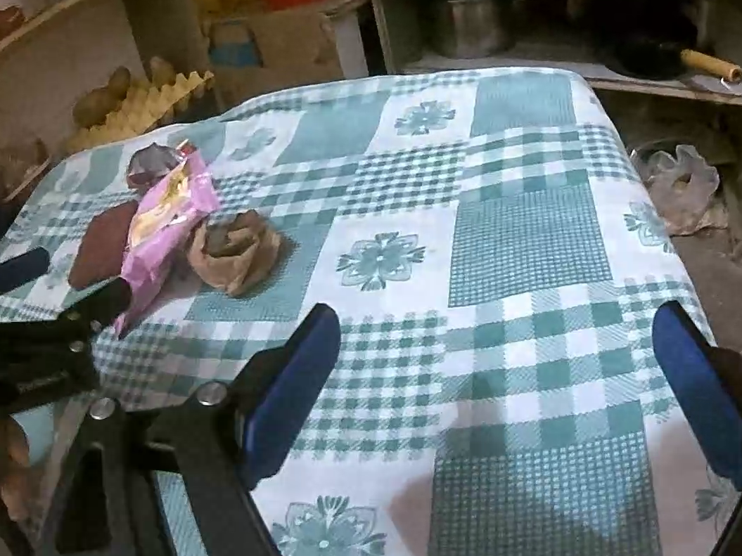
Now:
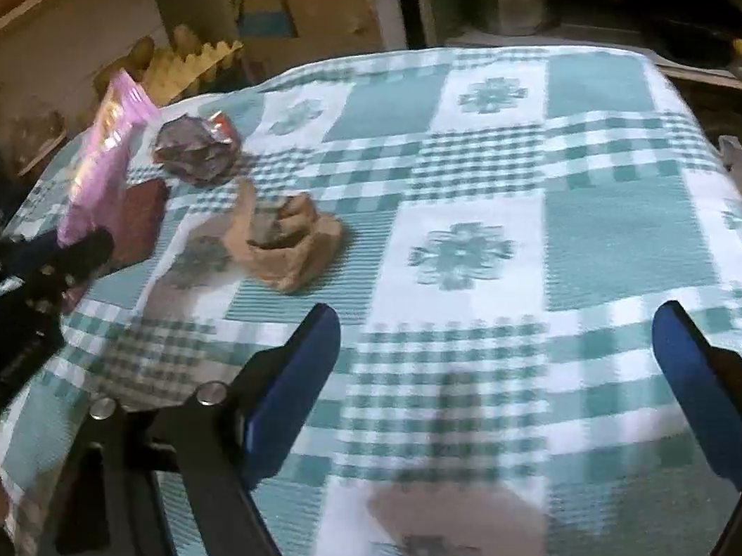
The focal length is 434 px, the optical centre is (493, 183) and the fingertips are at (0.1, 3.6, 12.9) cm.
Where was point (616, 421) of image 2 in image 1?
[501, 403]
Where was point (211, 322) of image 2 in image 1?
[174, 323]
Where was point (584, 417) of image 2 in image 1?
[472, 398]
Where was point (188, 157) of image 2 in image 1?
[158, 182]
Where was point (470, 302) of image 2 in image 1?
[382, 300]
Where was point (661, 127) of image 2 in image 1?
[577, 139]
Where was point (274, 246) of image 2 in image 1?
[222, 254]
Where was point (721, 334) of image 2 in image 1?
[609, 327]
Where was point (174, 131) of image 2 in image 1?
[145, 158]
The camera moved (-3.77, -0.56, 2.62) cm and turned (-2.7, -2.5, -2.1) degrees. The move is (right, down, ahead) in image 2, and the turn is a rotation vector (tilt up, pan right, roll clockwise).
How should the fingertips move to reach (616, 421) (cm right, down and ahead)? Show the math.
In image 1: (501, 403)
Lens distortion: too large to triangulate
Depth by eye: about 13.6 cm
Right of the camera: about 4.4 cm
Down from the camera: about 8.6 cm
Offset = (right, down, depth) - fingertips = (4.4, 8.6, 13.6) - (0.1, 3.6, 12.9) = (4.3, 5.0, 0.7) cm
If I closed now, would that point be between the fingertips? no
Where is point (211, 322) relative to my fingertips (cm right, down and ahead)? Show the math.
In image 1: (174, 323)
Lens distortion: too large to triangulate
Depth by eye: about 18.0 cm
Right of the camera: about -14.5 cm
Down from the camera: about 7.2 cm
Offset = (right, down, depth) - fingertips = (-14.5, 7.2, 18.0) - (0.1, 3.6, 12.9) = (-14.6, 3.6, 5.1) cm
If I closed now, would that point be between the fingertips? no
